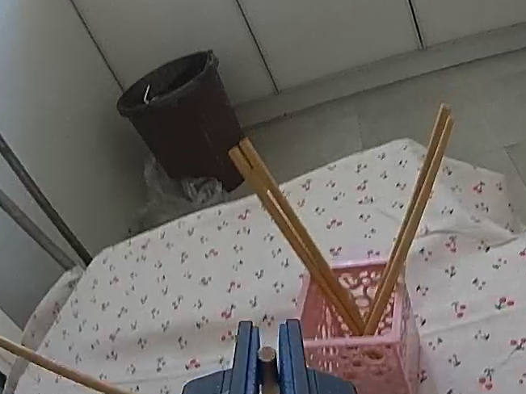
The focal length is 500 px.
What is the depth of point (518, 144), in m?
0.932
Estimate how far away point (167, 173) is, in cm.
118.2
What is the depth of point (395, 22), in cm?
116.3
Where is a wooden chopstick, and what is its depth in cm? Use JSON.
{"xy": [388, 286], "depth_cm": 33.4}
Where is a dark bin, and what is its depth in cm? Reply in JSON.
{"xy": [177, 106], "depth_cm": 103.5}
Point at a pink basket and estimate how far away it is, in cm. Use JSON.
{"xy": [383, 366], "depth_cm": 32.6}
